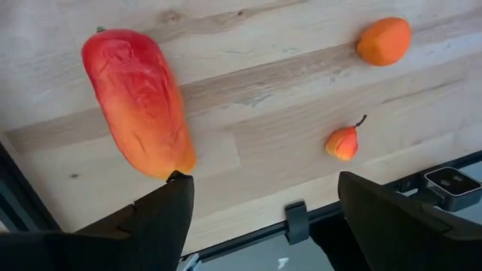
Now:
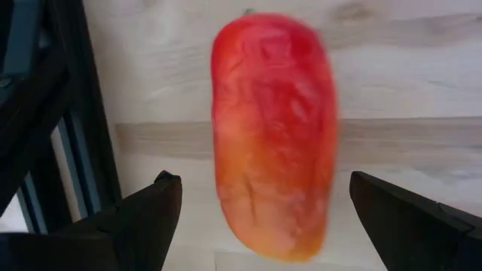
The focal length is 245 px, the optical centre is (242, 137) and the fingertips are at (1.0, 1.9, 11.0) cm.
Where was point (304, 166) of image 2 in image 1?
[164, 115]
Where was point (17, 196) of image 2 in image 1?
out of view
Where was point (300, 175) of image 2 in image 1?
[163, 121]
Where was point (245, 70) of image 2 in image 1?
[110, 68]
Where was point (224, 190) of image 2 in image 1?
[122, 144]
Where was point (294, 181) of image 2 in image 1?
[161, 125]
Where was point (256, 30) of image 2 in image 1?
[109, 42]
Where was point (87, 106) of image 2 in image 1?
out of view
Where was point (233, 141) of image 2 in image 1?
[118, 113]
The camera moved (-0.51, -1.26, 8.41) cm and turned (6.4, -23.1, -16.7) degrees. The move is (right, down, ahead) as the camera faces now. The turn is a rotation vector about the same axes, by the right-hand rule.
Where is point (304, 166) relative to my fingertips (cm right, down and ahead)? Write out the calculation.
Same point in image 1: (164, 115)
Lens distortion: small
Corrected for the turn = (164, 115) rotated by (-6.4, 23.1, 16.7) degrees = (269, 136)
Shift in x = 269 - 304 = -35 px
Pixels from centre = 269 - 242 = 27 px
Depth = (focal length * move right - pixels from centre * move ahead) / shift = (245 * (-0.51) - 27 * 8.41) / (-35) = (-124.95 - 227.07) / (-35) = -352.02 / (-35) = 10.1 cm
Right of the camera = (x - centre x) * depth / focal length = (304 - 242) * 10.1 / 245 = 2.6 cm
Down from the camera = (y - centre y) * depth / focal length = (166 - 137) * 10.1 / 245 = 1.2 cm
Offset = (right, down, depth) - fingertips = (2.6, 1.2, 10.1) - (1.0, 1.9, 11.0) = (1.6, -0.7, -0.9) cm
Between the fingers? yes
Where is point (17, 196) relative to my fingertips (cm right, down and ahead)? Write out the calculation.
Same point in image 1: out of view, so can't triangulate
Depth ~ 18.9 cm
Right of the camera ~ -17.6 cm
Down from the camera ~ 4.6 cm
Offset = (right, down, depth) - fingertips = (-17.6, 4.6, 18.9) - (1.0, 1.9, 11.0) = (-18.6, 2.7, 7.9) cm
Between the fingers? no
